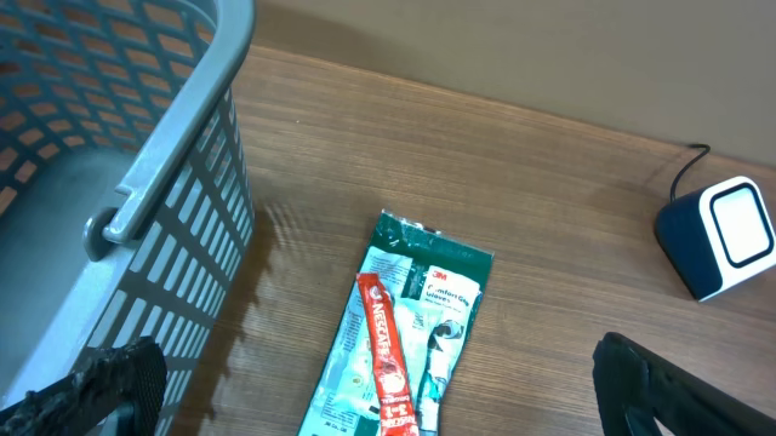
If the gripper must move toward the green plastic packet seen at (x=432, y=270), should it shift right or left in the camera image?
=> right
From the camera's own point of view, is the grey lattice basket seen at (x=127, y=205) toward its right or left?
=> left
